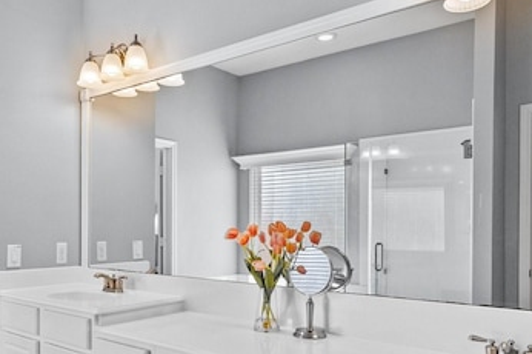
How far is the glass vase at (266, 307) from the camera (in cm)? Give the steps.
Endpoints: (266, 286), (266, 332)
Actual span ≈ 18.1 cm
Span in pixels = 332 − 286 = 46 px
Focal length ≈ 520 px
Depth = focal length × actual span / span in pixels = 520 × 18.1 / 46 = 204.6 cm
